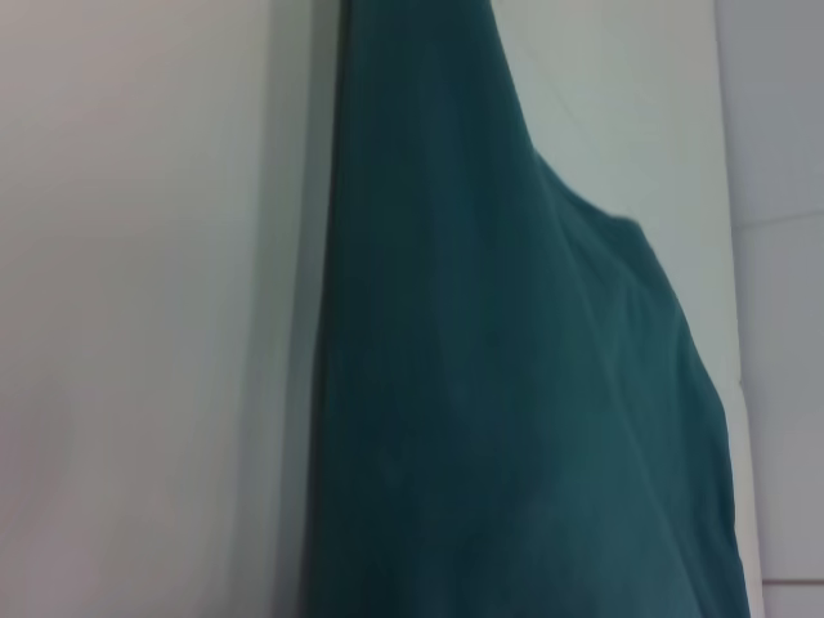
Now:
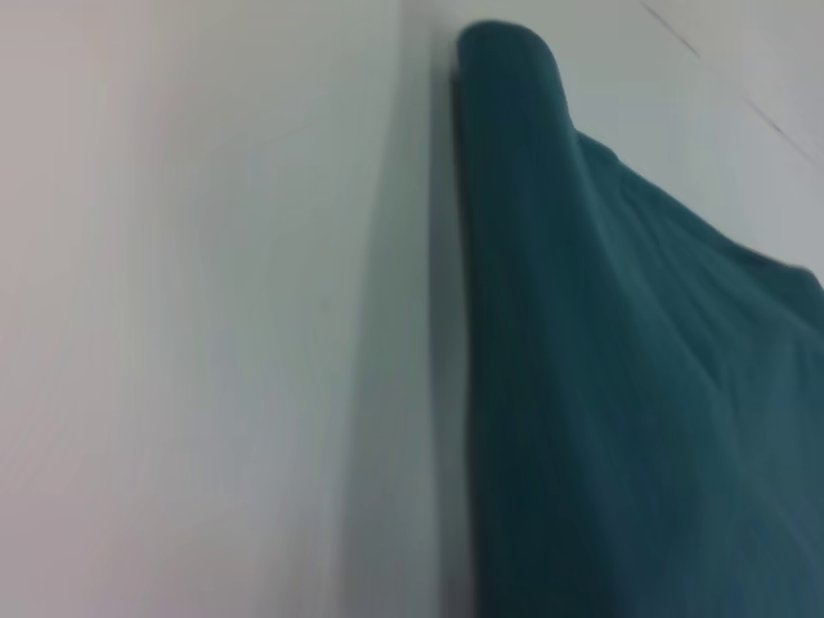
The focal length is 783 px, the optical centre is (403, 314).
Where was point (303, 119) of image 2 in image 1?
out of view
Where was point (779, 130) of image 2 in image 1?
[573, 111]
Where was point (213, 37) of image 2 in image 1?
out of view
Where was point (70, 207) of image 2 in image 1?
out of view
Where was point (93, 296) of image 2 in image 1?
out of view
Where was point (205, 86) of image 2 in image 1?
out of view
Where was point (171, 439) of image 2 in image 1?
out of view
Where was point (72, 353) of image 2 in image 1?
out of view
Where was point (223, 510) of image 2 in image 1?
out of view
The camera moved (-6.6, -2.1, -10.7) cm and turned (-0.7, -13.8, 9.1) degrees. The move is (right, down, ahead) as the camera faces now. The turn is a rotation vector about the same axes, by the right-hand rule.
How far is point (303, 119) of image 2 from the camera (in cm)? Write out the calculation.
In image 1: out of view, so can't triangulate
Depth ≈ 23.3 cm
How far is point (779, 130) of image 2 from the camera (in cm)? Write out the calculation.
In image 1: (573, 111)
Lens distortion: small
Without the rotation = (573, 111) rotated by (0.7, 13.8, -9.1) degrees = (746, 41)
Shift in y = 41 - 130 = -89 px
Pixels from centre = 41 - 314 = -273 px
Depth = (focal length * move down - pixels from centre * move ahead) / shift = (783 * (-2.1) - (-273) * (-10.7)) / (-89) = (-1644.3 - 2921.1) / (-89) = -4565.4 / (-89) = 51.3 cm
